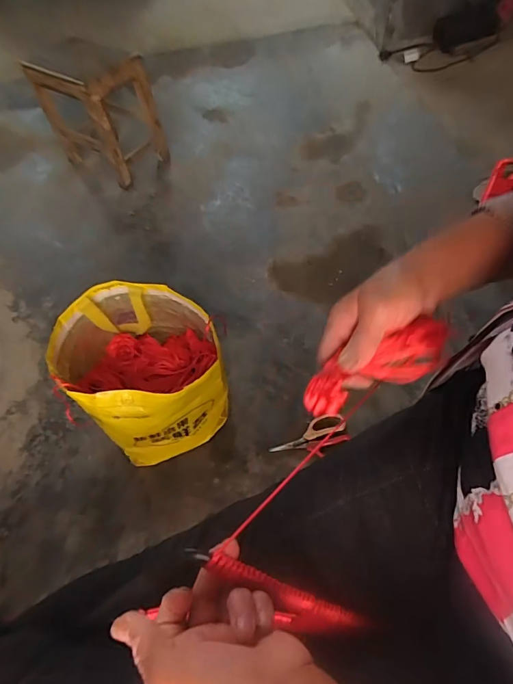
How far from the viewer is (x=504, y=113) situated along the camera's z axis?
1.150 meters

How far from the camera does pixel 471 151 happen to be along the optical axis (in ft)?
3.825

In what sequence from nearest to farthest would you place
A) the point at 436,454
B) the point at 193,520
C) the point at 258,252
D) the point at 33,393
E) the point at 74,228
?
the point at 436,454 < the point at 193,520 < the point at 33,393 < the point at 258,252 < the point at 74,228

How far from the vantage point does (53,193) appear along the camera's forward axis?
1.297 m

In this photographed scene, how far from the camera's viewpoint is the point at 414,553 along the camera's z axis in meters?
0.326

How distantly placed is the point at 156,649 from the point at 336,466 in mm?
213

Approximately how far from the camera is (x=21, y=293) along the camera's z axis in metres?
1.011

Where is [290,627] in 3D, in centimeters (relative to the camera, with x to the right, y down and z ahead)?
(2.8, 23.6, 33.7)

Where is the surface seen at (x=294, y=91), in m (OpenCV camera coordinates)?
(0.126, -0.832, 1.355)

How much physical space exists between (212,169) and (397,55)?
0.683m

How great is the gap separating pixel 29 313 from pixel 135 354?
424mm

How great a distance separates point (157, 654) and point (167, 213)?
40.46 inches

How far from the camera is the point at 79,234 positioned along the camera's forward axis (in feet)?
3.751

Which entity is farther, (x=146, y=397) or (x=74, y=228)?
(x=74, y=228)

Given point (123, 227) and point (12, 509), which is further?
point (123, 227)

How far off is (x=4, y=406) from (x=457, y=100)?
1.373m

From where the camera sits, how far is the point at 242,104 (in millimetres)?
1361

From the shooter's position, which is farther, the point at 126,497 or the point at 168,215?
the point at 168,215

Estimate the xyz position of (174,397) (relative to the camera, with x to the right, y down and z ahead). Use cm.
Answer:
(-11.5, 7.8, 57.5)

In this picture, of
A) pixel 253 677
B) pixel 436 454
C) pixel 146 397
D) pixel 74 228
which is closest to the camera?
pixel 253 677

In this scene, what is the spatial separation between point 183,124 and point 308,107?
16.80 inches

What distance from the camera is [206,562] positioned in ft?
0.974

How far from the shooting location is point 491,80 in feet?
3.704
